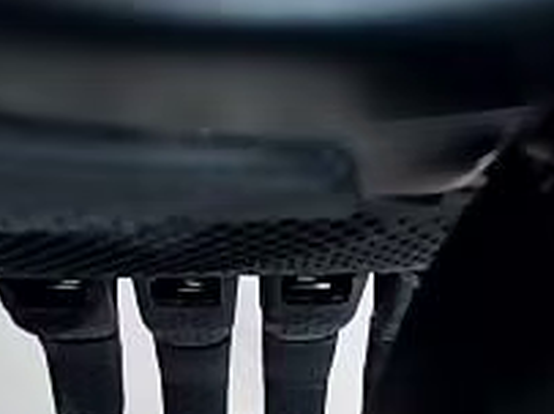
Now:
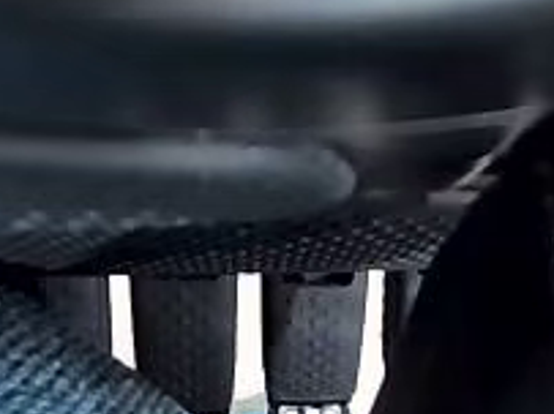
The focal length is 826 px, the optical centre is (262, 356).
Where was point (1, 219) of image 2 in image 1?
on the gripper
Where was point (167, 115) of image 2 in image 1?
on the gripper
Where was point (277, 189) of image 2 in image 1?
on the gripper
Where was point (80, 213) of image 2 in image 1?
on the gripper
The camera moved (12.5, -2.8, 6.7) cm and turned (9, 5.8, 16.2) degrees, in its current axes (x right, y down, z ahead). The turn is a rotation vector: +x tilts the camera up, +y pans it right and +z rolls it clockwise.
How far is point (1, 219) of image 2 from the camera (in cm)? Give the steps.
Same point in image 1: it moves with the camera, so can't triangulate
Depth by eye ≈ 6.9 cm
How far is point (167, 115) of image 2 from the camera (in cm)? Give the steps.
Same point in image 1: it moves with the camera, so can't triangulate
Depth by eye ≈ 5.9 cm
